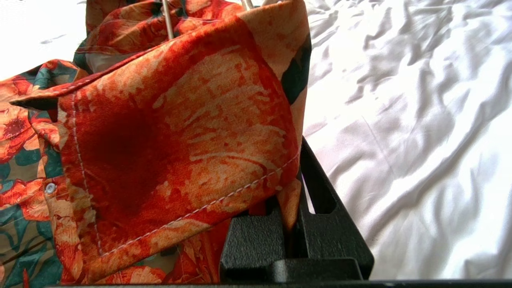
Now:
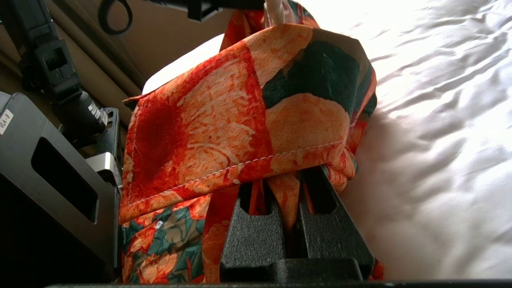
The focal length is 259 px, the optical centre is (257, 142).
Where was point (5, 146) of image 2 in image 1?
out of view
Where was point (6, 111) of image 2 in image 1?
out of view
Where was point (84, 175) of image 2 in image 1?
out of view
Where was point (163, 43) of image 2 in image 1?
out of view
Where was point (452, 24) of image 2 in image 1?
out of view
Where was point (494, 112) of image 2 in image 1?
[323, 83]
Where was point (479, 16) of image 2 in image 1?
out of view
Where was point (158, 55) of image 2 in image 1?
out of view
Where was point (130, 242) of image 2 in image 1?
out of view
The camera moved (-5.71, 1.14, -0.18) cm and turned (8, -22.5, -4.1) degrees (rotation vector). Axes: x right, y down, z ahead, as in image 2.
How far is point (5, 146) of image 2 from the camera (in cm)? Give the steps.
Same point in image 1: out of view, so can't triangulate
Depth by eye ~ 29.2 cm
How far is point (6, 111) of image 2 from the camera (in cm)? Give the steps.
Same point in image 1: out of view, so can't triangulate
Depth by eye ~ 31.4 cm
